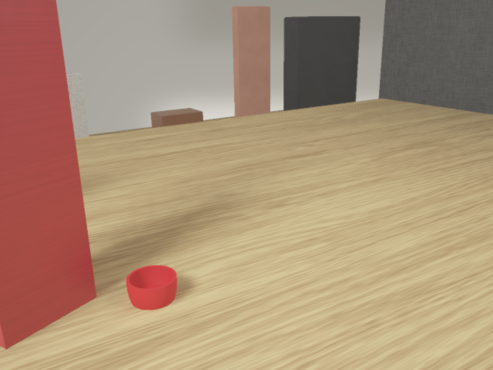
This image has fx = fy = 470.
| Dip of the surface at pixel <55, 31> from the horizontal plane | 90° |
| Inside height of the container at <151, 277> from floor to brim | 1.7 cm |
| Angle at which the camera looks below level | 19° |
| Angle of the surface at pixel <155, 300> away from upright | 6° |
